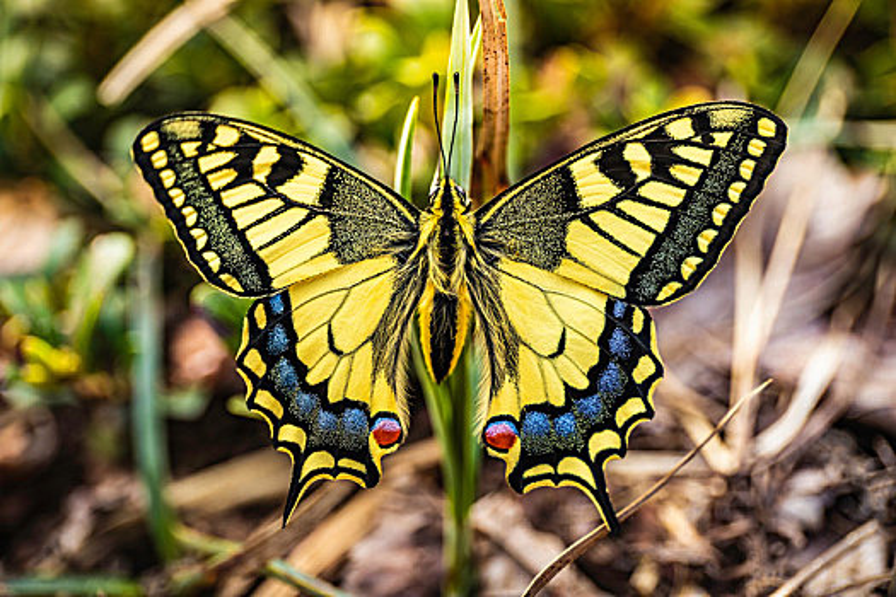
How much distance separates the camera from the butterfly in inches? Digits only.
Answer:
5.1
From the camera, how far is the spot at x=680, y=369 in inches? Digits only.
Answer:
7.0
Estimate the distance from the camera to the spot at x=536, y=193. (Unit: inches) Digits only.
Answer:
5.1
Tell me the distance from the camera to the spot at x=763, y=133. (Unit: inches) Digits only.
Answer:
4.8
